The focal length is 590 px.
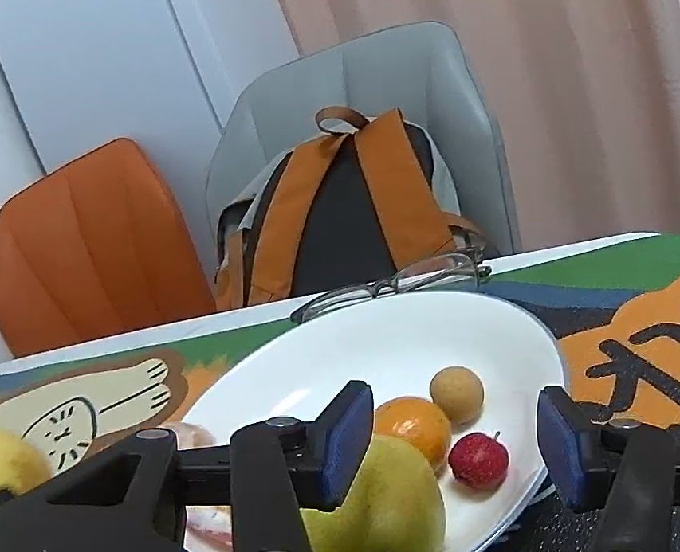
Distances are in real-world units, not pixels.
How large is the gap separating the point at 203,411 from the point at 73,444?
0.613ft

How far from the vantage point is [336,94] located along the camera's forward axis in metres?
0.85

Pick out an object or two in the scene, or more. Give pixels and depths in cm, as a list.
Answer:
- orange chair (92, 246): 114.5 cm
- grey chair (371, 87): 80.0 cm
- small red apple (477, 459): 22.3 cm

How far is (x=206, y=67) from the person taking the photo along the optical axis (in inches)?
41.50

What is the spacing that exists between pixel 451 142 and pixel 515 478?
54.6 cm

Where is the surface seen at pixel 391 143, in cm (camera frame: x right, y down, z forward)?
(5.9, -15.9, 70.0)

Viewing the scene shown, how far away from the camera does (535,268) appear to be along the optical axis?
1.261 feet

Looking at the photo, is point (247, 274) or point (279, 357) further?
point (247, 274)

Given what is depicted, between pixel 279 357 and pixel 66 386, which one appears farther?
pixel 66 386

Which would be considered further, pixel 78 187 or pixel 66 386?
pixel 78 187

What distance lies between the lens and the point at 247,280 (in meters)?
0.75

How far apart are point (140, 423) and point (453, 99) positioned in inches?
20.36

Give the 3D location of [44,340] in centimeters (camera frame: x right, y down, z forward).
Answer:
(-61.5, 13.4, 111.2)

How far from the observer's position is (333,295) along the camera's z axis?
1.401 feet

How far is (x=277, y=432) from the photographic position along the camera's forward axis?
0.326 ft

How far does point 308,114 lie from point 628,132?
0.88 m

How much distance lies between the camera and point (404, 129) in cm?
69.7

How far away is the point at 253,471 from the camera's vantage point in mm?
84
